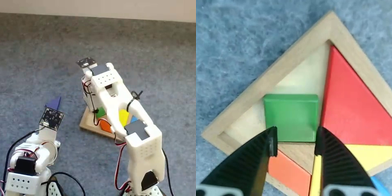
Query: I want to know how far the square wooden tray at pixel (290, 61) is from the camera.
Result: 11 cm
Query: How far apart, point to point, are the red triangle at pixel (355, 109) and the square wooden tray at pixel (290, 61)?
Result: 5 cm
Query: What distance separates the point at (313, 133) from the camera?
Result: 13 cm
Query: Guess how far the green square at pixel (291, 114) is from the lens.
Result: 12 cm
Query: Depth to the red triangle at pixel (355, 109), please.
Result: 12 cm
